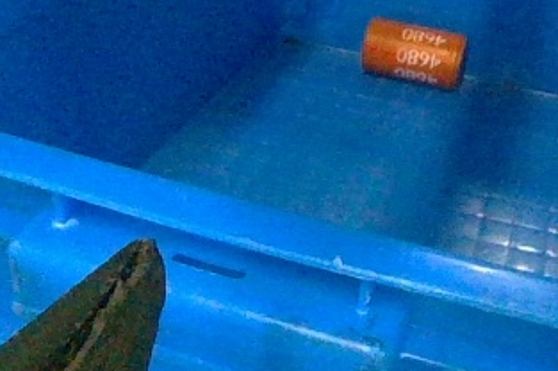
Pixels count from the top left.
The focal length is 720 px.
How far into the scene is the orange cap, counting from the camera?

56.3 centimetres

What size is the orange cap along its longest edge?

7.9 centimetres

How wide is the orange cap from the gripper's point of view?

4.4 centimetres

